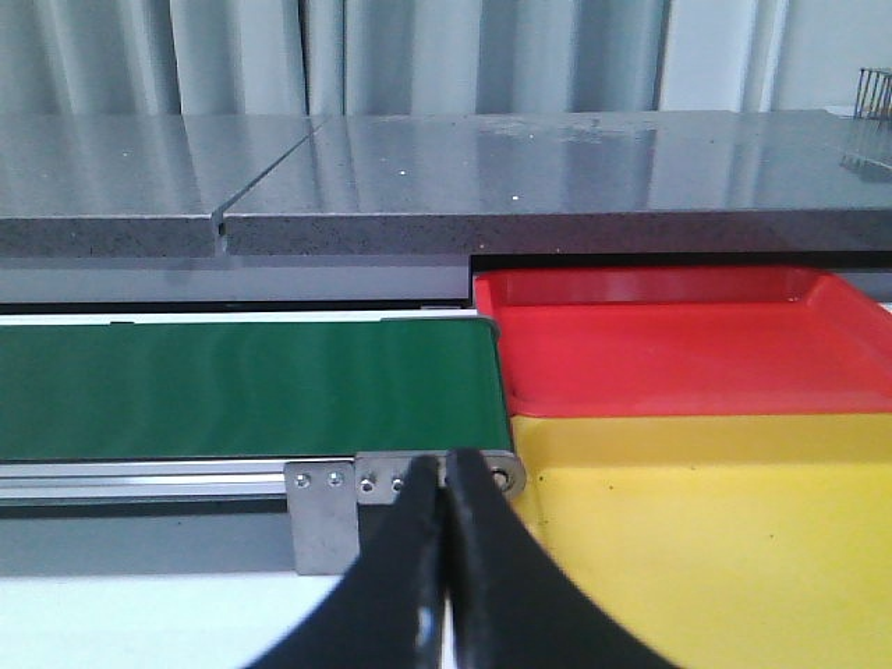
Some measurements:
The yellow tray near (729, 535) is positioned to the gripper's right.
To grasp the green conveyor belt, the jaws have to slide left.
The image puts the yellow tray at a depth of 368 mm.
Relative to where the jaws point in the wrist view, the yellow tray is 166 mm down.
